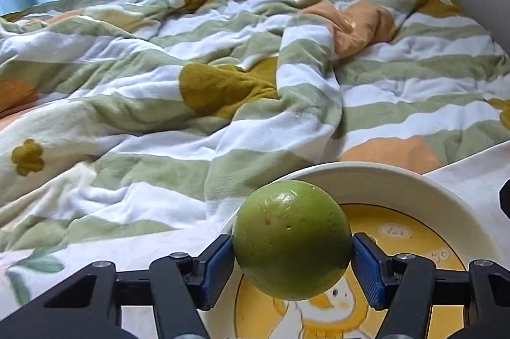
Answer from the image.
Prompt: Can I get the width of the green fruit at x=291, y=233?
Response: 0.045 meters wide.

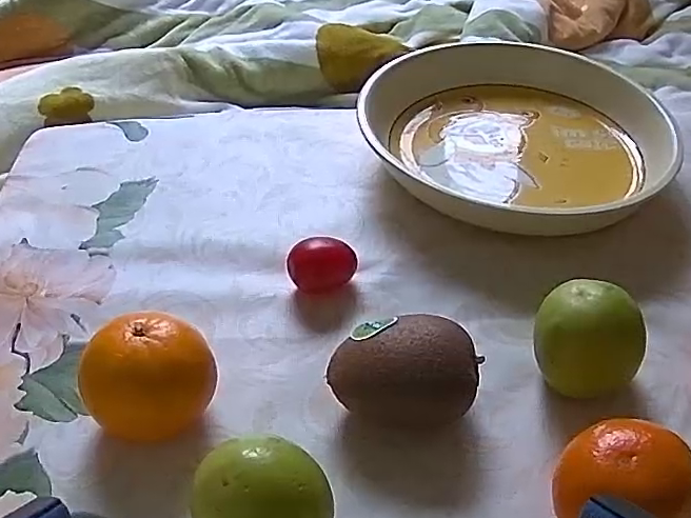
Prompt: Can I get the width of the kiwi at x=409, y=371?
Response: 0.061 meters wide.

